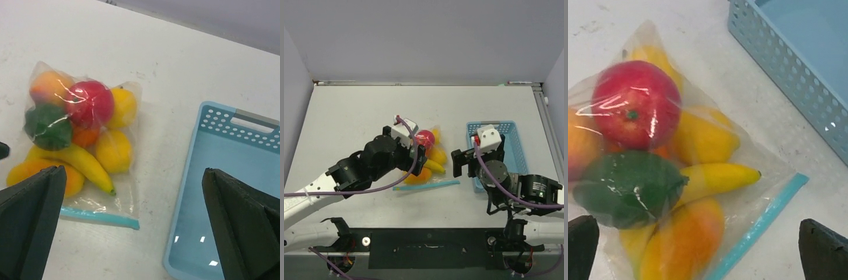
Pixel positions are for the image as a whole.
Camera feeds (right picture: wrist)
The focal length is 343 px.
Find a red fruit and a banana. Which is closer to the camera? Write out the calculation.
Red fruit: pixel (635, 102), depth ~ 26.5 cm
Banana: pixel (719, 179), depth ~ 34.3 cm
Compare the depths: 26.5 < 34.3
Closer: red fruit
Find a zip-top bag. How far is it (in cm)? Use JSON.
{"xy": [747, 204], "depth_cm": 39.8}
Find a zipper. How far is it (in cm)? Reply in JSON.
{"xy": [731, 251], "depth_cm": 35.8}
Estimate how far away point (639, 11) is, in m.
0.453
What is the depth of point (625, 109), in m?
0.266
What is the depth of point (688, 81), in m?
0.432
